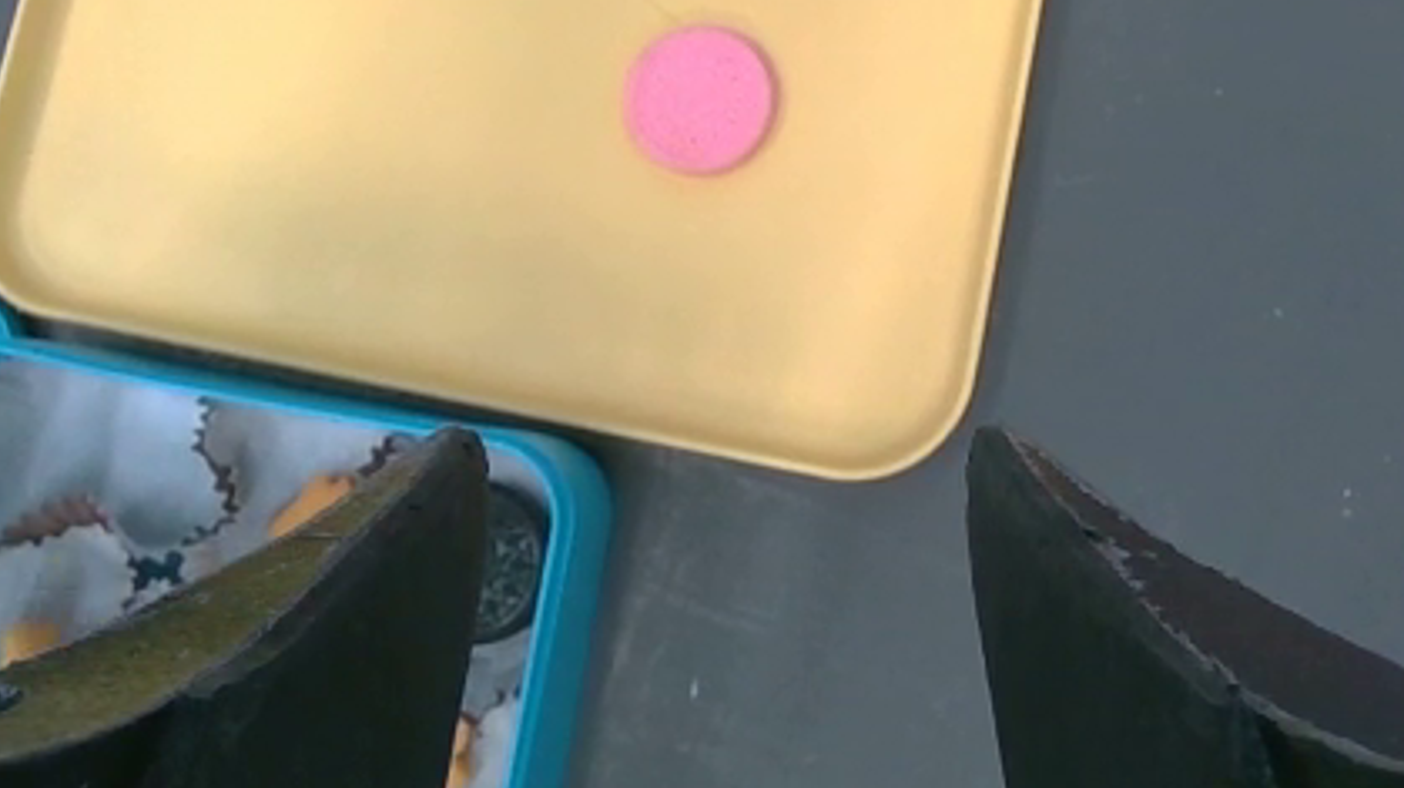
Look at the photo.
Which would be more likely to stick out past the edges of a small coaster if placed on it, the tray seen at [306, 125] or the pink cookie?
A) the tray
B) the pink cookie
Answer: A
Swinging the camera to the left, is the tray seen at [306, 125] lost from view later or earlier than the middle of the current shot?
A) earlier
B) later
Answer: B
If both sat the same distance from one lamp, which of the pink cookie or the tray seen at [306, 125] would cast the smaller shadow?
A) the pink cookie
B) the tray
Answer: A
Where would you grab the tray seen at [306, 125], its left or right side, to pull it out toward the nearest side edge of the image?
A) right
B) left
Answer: B
